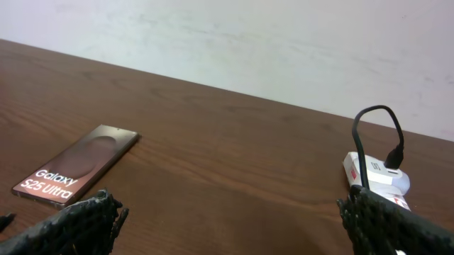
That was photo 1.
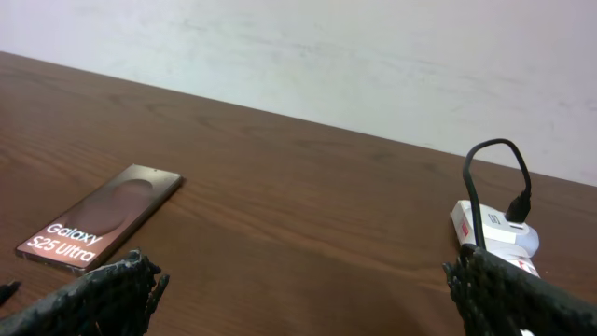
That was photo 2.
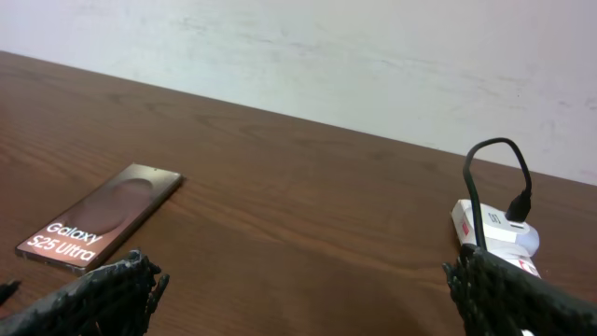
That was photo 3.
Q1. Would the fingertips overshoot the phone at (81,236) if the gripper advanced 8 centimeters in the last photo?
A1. Nope.

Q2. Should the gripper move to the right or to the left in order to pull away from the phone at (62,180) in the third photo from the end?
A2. Right.

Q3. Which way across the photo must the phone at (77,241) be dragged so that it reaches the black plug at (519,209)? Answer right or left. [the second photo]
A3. Right.

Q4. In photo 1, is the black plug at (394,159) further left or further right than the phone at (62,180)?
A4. Right.

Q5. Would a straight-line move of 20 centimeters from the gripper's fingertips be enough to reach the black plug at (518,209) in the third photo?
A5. Nope.

